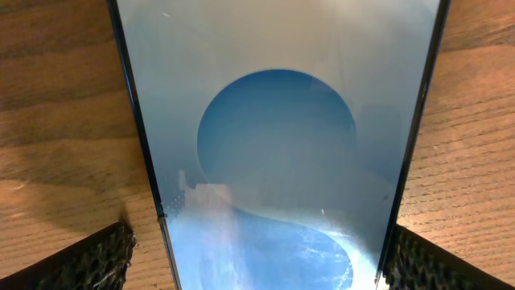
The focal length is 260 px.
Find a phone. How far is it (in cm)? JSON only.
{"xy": [278, 84], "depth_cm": 6.8}
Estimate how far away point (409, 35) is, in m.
0.06
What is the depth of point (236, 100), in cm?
7.0
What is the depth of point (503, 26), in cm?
6.7
